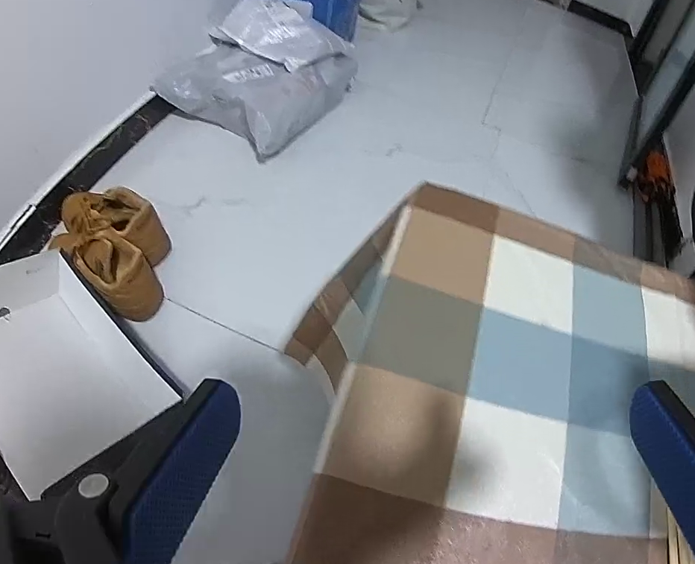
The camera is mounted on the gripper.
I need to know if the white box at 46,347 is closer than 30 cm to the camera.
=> no
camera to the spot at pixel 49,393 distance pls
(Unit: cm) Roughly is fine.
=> 57 cm or so.
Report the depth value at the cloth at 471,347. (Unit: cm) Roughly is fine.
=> Somewhere near 25 cm.
